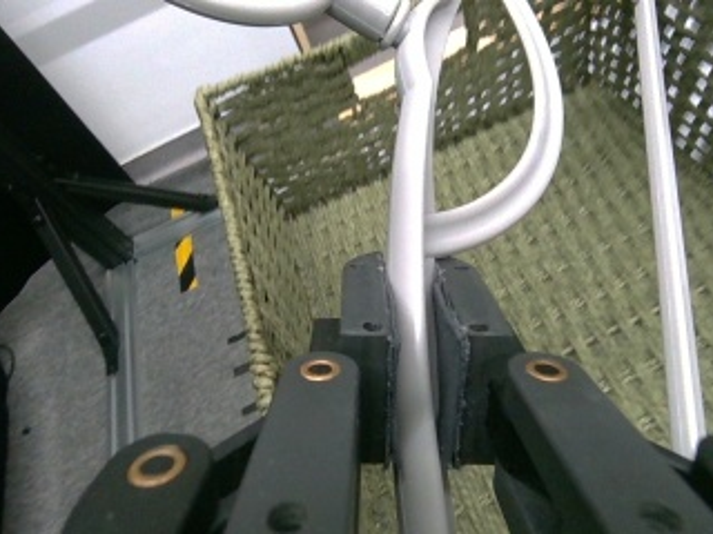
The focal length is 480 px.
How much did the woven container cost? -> The photo doesn't show what it cost, so I can't tell.
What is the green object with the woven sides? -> A basket
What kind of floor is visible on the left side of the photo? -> Grey carpet
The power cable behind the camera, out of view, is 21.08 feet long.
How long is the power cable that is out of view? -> The power cable is 21.08 feet long.
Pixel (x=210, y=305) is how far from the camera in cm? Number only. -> 112.1
